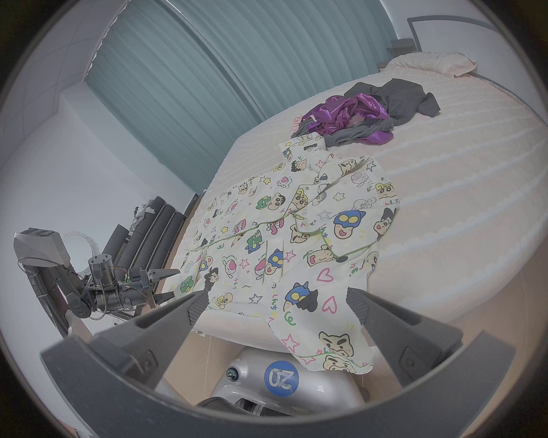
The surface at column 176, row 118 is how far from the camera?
140.6cm
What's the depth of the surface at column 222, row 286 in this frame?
29.9cm
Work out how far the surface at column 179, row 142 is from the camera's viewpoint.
167.6cm
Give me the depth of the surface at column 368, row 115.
28.2cm
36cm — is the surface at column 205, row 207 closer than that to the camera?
Nope
